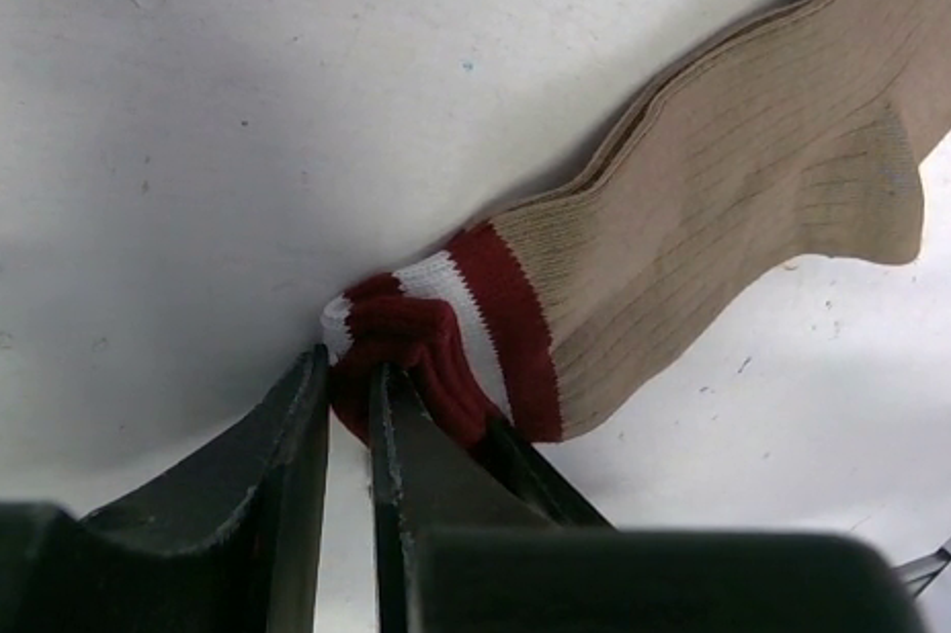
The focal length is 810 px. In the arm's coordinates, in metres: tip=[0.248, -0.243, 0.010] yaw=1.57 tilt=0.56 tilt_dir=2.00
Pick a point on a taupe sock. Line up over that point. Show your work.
Taupe sock: pixel (773, 148)
Where the gripper would land: (348, 372)
Error right in the picture ≈ 0.101 m
Error up in the picture ≈ 0.022 m
Picture right, in the arm's axes = (cos(yaw), sin(yaw)) = (cos(1.57), sin(1.57)) = (0.001, 1.000)
Picture up, in the arm's axes = (-sin(yaw), cos(yaw)) = (-1.000, 0.001)
Move = error right × picture right + error up × picture up = 0.101 × (0.001, 1.000) + 0.022 × (-1.000, 0.001) = (-0.022, 0.101) m
Goal = tip + move = (0.248, -0.243) + (-0.022, 0.101) = (0.226, -0.142) m
Length of the move = √((-0.022)² + 0.101²) = 0.103 m
Lined up to begin with (within 0.02 m)? 0.103 ≥ 0.02, so no
